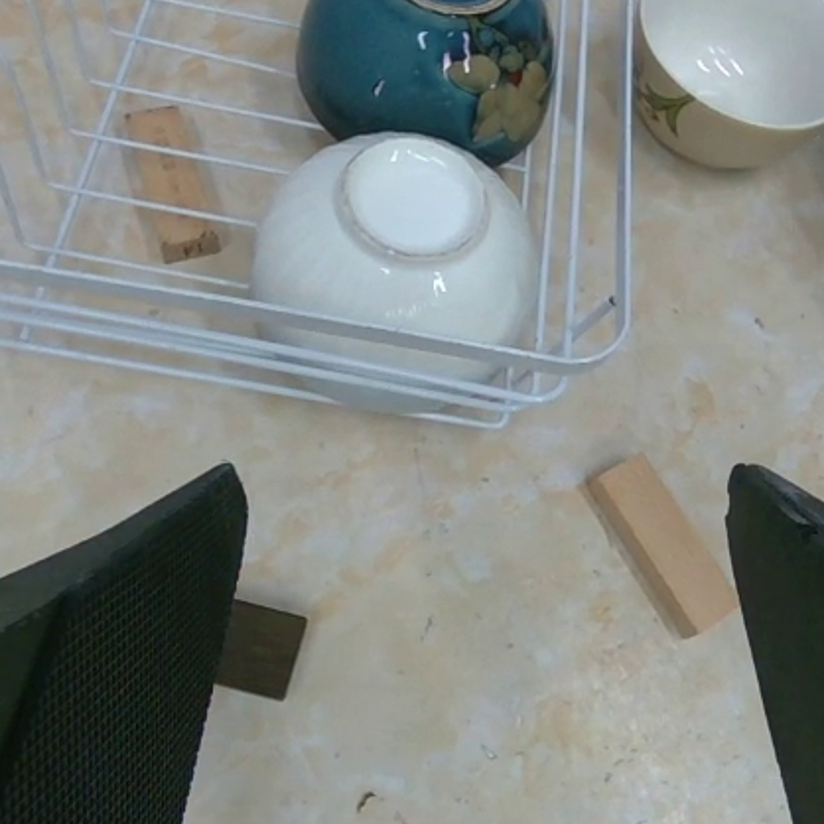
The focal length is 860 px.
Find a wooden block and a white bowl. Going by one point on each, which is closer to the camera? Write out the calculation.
Wooden block: pixel (637, 505), depth ≈ 35.8 cm
White bowl: pixel (395, 247), depth ≈ 29.6 cm
Depths: 29.6 < 35.8
Answer: white bowl
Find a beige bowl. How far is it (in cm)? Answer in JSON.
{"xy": [748, 66], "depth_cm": 46.8}
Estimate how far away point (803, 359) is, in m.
0.423
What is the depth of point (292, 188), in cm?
32.1
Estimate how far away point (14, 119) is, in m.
0.394
